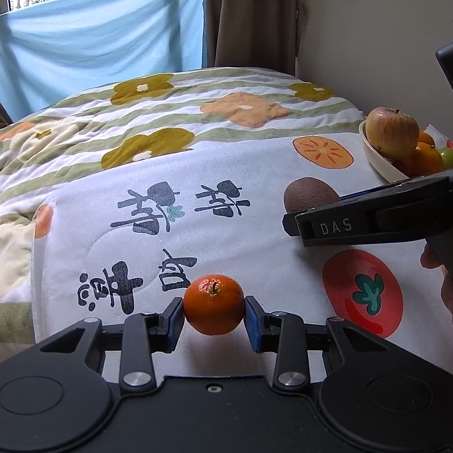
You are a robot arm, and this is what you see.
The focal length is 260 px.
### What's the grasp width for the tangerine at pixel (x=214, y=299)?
0.032 meters.

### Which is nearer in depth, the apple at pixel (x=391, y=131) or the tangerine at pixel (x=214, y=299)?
The tangerine.

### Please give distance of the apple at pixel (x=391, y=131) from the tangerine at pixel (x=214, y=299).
0.266 meters.

